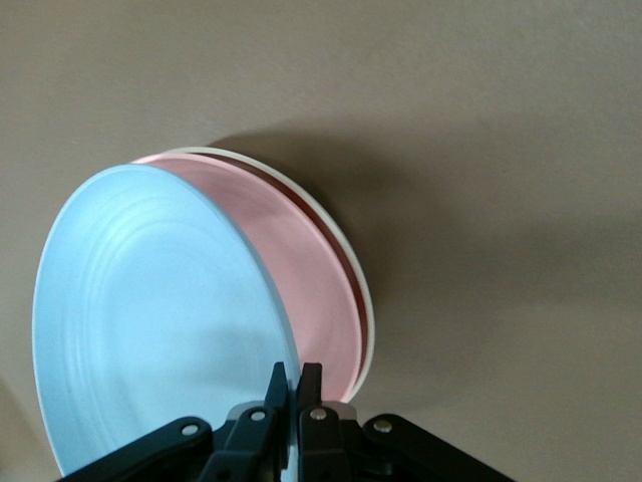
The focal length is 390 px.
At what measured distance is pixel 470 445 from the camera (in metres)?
0.24

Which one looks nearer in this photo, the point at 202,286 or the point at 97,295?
the point at 202,286

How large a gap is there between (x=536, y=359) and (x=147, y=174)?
0.696ft

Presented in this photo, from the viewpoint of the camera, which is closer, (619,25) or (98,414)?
(619,25)

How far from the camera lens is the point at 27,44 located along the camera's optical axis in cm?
26.8

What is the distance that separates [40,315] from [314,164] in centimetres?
17.5

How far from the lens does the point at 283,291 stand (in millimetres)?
216

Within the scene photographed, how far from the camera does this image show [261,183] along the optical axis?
198mm

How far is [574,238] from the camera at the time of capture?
17.7 cm

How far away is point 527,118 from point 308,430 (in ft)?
0.50

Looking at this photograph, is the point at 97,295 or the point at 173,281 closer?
the point at 173,281

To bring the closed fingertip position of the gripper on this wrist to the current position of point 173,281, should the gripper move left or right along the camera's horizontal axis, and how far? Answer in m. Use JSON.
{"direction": "left", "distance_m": 0.064}

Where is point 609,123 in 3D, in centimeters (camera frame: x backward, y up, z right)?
(-15.7, 4.9, 11.7)

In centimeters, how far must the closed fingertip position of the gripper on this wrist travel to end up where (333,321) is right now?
5.0

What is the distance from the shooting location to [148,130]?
24.9cm

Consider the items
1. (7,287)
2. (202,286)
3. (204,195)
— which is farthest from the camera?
(7,287)

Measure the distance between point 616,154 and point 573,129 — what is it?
2.0cm

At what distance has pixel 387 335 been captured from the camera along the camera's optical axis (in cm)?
23.3

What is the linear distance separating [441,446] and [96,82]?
285 mm

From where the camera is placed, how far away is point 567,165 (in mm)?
168

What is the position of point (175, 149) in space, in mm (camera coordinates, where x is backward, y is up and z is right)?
(-245, 59, -94)

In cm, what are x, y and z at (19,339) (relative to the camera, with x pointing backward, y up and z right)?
(-41.1, -10.4, -32.5)

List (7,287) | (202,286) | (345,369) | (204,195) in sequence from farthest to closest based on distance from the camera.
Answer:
(7,287) → (345,369) → (202,286) → (204,195)

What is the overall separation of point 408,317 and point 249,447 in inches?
5.62

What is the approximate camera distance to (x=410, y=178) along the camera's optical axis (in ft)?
0.64

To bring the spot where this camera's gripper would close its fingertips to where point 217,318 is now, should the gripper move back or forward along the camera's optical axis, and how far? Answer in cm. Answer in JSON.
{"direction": "forward", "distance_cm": 2.2}

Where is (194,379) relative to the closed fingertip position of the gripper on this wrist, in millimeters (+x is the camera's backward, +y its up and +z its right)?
(-34, -10, -55)
